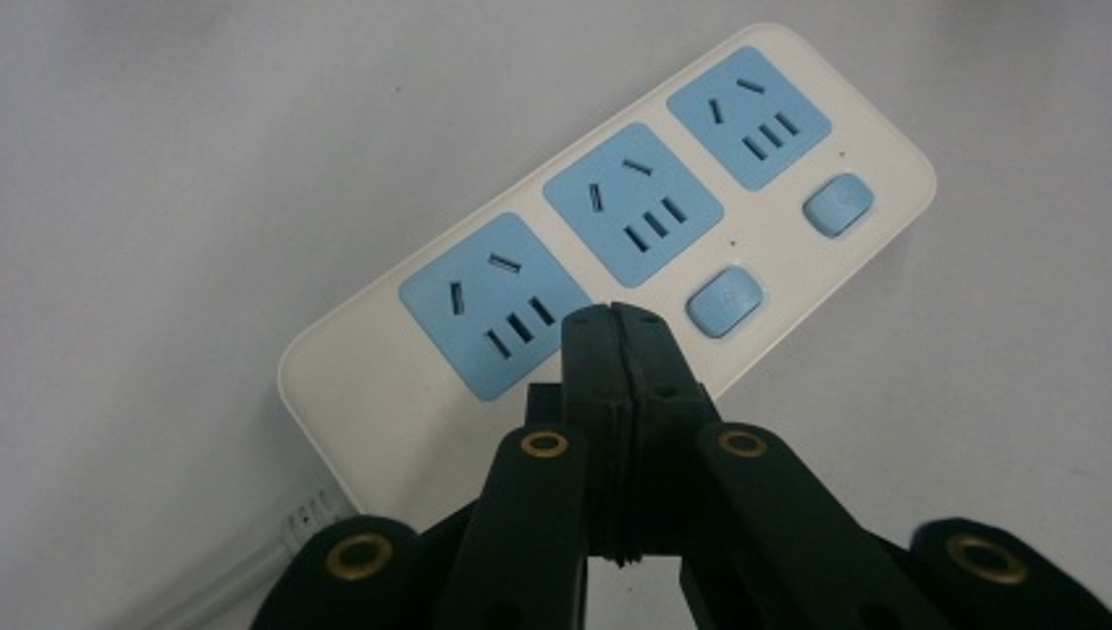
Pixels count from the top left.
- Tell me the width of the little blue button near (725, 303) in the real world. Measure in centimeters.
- approximately 1.2 centimeters
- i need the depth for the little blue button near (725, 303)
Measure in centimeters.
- approximately 13.4 centimeters
